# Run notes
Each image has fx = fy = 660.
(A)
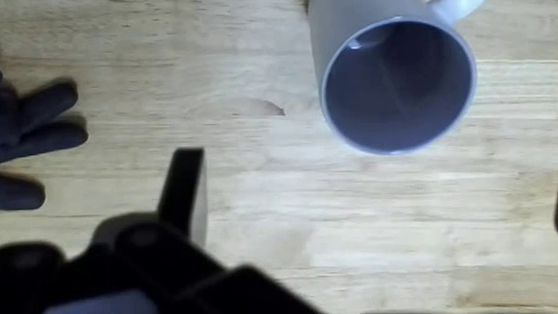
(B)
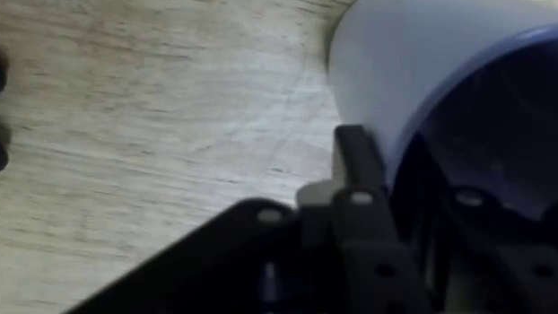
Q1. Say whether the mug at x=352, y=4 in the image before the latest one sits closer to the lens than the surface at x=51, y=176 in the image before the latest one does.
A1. yes

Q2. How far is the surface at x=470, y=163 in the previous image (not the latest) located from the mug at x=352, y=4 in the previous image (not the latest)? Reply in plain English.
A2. The surface at x=470, y=163 in the previous image (not the latest) and the mug at x=352, y=4 in the previous image (not the latest) sit about 8.9 inches from each other.

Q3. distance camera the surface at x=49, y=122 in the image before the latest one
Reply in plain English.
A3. The range from the camera to the surface at x=49, y=122 in the image before the latest one is 19.2 inches.

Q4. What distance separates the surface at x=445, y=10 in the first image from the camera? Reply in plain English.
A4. The estimated depth of the surface at x=445, y=10 in the first image from the camera is 13.8 inches.

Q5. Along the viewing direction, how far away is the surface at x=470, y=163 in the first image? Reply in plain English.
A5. The distance from the camera to the surface at x=470, y=163 in the first image is 21.3 inches.

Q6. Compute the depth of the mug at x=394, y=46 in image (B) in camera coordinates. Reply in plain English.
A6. The mug at x=394, y=46 in image (B) lies at roughly 7.3 inches from the camera.

